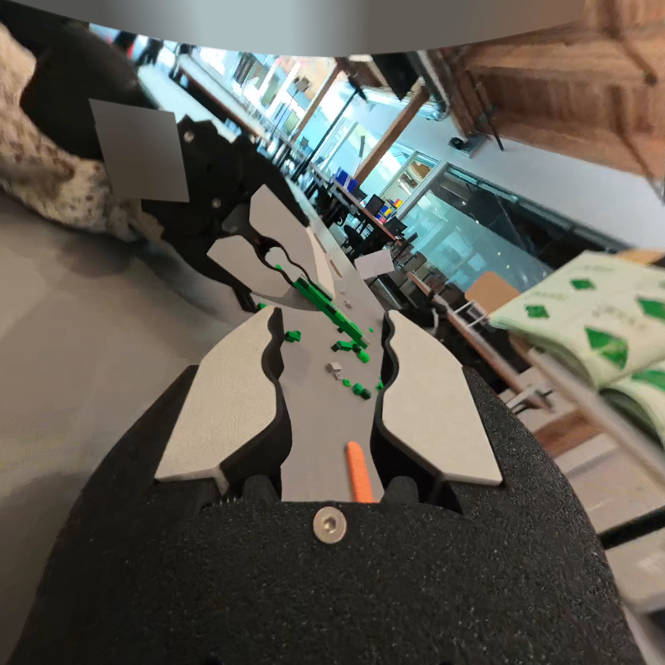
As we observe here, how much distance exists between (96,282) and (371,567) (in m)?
0.23

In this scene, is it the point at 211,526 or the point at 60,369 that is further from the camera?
the point at 60,369

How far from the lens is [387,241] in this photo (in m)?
3.65

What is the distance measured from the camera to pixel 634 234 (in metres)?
3.07

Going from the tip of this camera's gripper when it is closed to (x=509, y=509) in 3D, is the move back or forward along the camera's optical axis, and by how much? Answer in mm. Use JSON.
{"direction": "back", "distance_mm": 88}

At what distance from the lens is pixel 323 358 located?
31.8cm

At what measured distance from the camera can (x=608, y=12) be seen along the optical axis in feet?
8.26

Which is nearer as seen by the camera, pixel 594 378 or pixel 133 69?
pixel 133 69

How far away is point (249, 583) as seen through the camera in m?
0.04

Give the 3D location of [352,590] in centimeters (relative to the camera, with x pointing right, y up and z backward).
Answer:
(0.3, -3.9, -4.2)

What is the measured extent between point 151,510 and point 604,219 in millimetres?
4815

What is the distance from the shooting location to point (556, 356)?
368 millimetres

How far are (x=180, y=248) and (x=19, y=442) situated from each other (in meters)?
0.14

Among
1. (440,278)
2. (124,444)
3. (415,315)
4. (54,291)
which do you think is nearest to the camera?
(124,444)

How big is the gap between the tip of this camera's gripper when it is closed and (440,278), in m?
5.15

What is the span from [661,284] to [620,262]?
6.7 centimetres

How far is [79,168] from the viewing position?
0.619 feet

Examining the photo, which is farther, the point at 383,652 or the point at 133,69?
the point at 133,69

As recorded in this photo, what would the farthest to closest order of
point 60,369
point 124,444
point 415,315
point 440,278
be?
point 440,278 → point 415,315 → point 60,369 → point 124,444

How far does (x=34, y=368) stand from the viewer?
130 mm

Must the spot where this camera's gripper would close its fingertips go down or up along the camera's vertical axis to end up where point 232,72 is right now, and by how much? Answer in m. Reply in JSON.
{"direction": "up", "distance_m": 4.541}

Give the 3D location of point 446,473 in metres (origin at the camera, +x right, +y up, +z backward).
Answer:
(0.025, -0.031, -0.061)

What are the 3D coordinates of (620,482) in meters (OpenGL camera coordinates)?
(2.717, -1.411, -2.629)

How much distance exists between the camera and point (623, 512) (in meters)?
2.57

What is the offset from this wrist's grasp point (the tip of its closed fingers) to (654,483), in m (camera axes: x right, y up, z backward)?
(2.860, -1.351, -2.338)

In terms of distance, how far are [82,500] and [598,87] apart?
16.807ft

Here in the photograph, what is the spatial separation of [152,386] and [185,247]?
0.320ft
